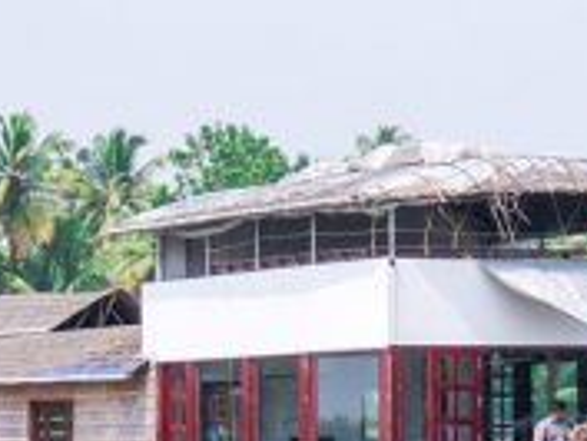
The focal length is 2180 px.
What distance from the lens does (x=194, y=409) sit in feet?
86.9

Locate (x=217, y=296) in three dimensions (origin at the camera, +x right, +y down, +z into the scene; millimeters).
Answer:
(-900, 908, 26081)

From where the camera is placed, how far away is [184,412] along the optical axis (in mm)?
26765

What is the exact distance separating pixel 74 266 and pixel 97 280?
1.01 metres

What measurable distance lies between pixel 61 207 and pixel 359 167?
4932 cm

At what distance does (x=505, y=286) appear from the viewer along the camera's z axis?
23.9 metres

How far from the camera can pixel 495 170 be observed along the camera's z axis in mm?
23779

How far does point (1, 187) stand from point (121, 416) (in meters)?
41.9

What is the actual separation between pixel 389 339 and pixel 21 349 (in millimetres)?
9185

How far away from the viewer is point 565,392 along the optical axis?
59.3 m

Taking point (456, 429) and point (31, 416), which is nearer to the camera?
point (456, 429)

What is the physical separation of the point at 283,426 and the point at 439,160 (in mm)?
5962

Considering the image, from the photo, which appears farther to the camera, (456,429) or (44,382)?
(44,382)

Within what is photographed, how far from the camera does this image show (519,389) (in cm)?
2632

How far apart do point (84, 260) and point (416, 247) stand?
50244 mm

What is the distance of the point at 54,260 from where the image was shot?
71.7m

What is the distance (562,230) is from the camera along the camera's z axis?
2628 cm

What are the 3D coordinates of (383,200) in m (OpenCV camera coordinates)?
(0.97, -0.22, 23.59)

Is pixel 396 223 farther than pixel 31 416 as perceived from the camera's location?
No

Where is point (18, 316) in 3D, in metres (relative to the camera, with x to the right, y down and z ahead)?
(-4.16, 1.46, 33.62)

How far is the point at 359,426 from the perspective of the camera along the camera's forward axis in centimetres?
3346
